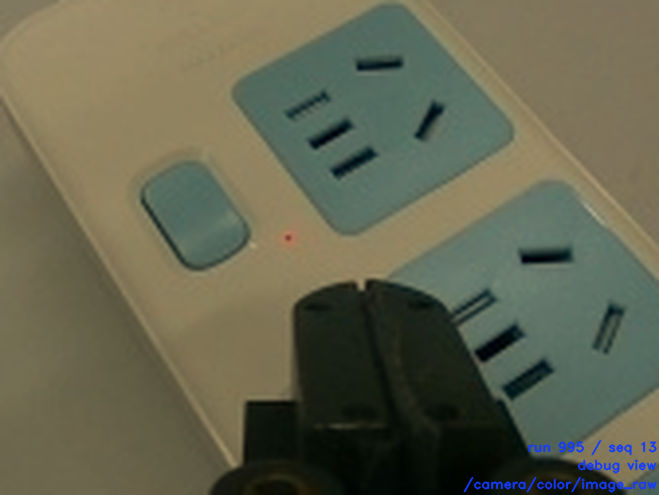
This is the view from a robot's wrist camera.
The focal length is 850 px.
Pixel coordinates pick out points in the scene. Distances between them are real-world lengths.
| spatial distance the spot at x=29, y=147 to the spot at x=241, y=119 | 4 centimeters |
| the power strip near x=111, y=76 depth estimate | 14 centimeters |
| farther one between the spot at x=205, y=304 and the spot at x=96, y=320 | the spot at x=96, y=320 |
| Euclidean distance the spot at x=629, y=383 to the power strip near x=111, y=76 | 9 centimeters |
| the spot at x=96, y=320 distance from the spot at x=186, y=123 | 4 centimeters |
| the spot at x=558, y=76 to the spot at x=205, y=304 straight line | 10 centimeters |
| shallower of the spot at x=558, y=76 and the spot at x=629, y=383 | the spot at x=629, y=383 |
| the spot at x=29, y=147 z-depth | 14 centimeters |
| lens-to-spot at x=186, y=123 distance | 14 centimeters |
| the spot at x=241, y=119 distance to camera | 14 centimeters |
